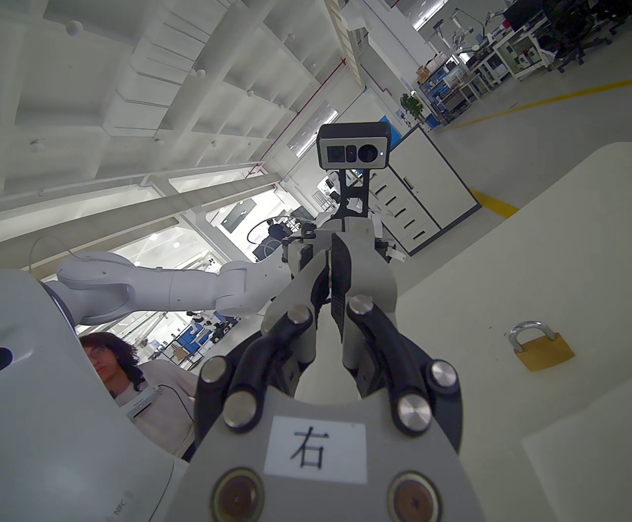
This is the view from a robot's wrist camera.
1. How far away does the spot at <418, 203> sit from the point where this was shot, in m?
about 2.126 metres
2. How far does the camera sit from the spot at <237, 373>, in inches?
about 2.6 inches
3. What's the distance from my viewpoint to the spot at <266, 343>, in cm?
about 7.6 centimetres
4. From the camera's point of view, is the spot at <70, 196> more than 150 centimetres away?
yes
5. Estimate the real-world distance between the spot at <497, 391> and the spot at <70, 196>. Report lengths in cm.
about 424.4 centimetres
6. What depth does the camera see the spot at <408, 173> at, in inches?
about 80.9 inches
